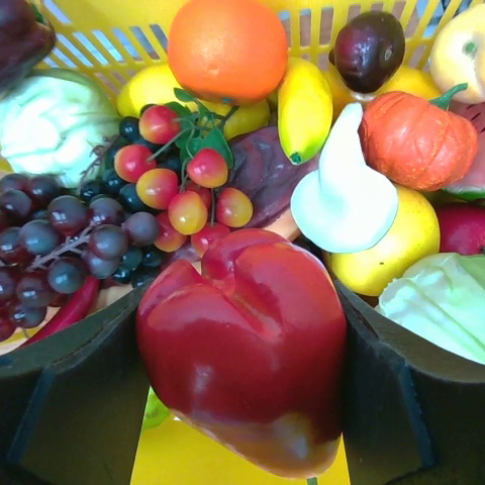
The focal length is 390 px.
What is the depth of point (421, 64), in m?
0.321
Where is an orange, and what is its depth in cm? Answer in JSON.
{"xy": [227, 45], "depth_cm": 22.9}
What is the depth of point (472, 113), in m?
0.294
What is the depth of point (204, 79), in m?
0.238
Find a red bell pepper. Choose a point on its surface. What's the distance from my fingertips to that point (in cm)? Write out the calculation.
Where the fingertips would meet: at (244, 291), depth ≈ 14.9 cm
Red bell pepper: at (245, 353), depth ≈ 9.3 cm
Forward = object depth − fingertip depth = 9.3 − 14.9 = -5.6 cm
Right of the fingertips ≈ 0.2 cm
Down from the fingertips ≈ 0.7 cm
Distance = √(forward² + right² + down²) = √((-5.6)² + 0.2² + 0.7²) = 5.6 cm
